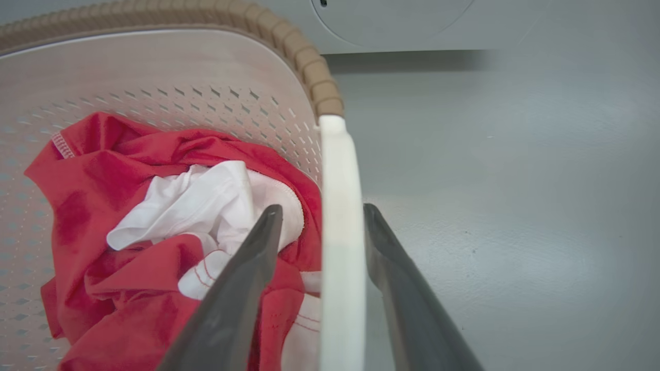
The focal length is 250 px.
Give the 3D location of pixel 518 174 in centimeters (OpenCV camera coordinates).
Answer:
(15.5, -2.5, 20.7)

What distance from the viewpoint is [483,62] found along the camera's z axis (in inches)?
9.06

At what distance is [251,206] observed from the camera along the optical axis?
0.158m

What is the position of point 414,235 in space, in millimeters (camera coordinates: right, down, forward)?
(70, 25, 211)

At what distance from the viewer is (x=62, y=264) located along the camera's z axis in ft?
0.476

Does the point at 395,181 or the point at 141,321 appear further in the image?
the point at 395,181

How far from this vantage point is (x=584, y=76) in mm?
212

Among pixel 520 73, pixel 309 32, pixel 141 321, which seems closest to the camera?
pixel 141 321

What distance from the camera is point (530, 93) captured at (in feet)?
0.718

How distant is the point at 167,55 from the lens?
13.9cm

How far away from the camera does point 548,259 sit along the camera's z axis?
18.8cm

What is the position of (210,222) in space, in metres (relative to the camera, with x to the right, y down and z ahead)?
(-0.075, 0.011, 0.159)

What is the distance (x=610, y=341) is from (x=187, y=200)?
30.4 centimetres

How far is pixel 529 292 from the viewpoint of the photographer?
0.186 m

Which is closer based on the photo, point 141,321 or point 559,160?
point 141,321

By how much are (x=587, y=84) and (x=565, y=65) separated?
2.5cm

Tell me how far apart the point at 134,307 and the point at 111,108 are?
0.137 meters

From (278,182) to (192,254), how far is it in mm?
70

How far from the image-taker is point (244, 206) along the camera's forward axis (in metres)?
0.157

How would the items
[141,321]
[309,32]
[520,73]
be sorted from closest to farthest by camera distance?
[141,321] < [309,32] < [520,73]

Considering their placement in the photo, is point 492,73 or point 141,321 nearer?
point 141,321

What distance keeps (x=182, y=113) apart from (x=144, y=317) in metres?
0.133

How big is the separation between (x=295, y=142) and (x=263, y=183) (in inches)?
1.38
